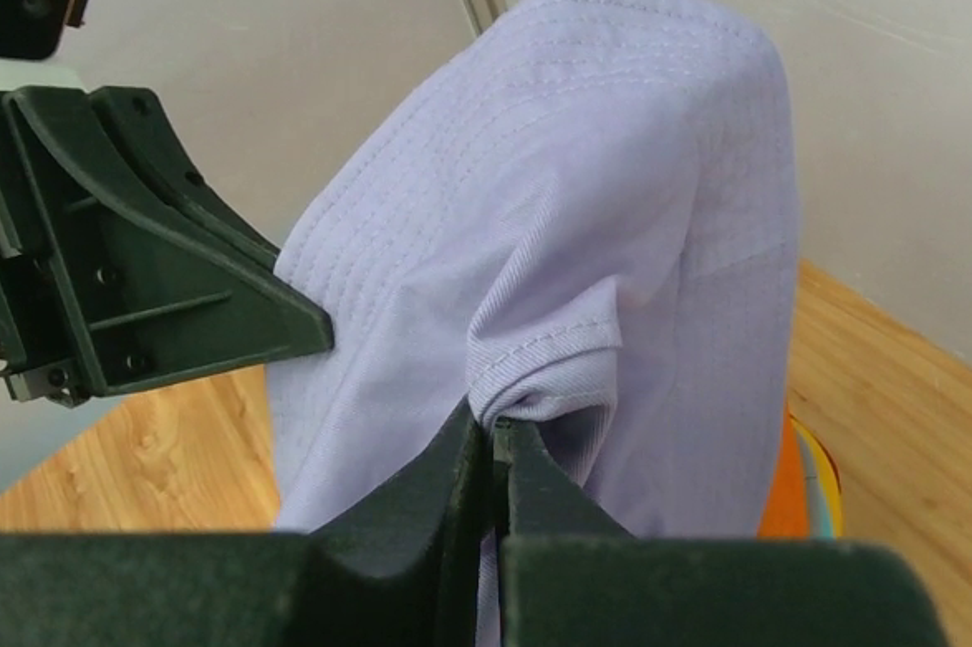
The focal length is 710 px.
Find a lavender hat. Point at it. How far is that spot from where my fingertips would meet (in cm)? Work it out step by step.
Where the fingertips would meet: at (496, 413), depth ≈ 14.9 cm
Lavender hat: at (575, 244), depth ≈ 14.9 cm
Ahead = object depth - fingertip depth = 14.9 - 14.9 = 0.0 cm
Right of the fingertips ≈ 1.6 cm
Down from the fingertips ≈ -3.5 cm
Total distance = √(ahead² + right² + down²) = √(0.0² + 1.6² + (-3.5)²) = 3.8 cm
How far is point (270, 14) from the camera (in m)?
0.616
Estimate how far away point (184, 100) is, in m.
0.616
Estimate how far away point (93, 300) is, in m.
0.228
